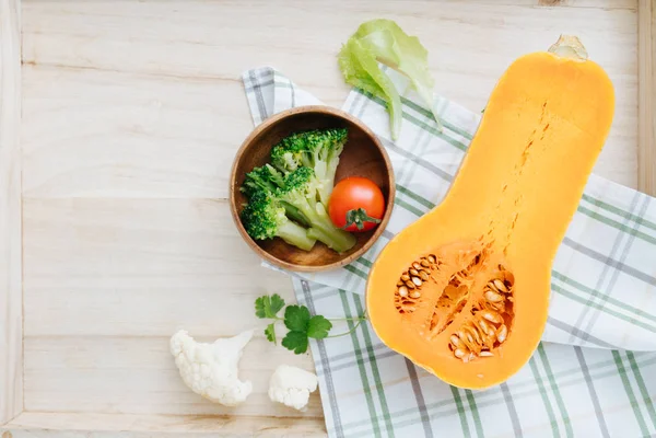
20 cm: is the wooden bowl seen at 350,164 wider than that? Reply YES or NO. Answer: NO
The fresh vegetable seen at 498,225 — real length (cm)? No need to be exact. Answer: approximately 23 cm
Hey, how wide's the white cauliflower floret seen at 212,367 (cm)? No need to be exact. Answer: approximately 6 cm
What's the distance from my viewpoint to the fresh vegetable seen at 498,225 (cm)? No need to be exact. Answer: approximately 68 cm
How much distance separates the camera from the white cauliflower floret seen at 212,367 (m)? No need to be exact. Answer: approximately 0.74 m
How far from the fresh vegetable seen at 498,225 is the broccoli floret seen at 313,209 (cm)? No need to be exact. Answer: approximately 13 cm
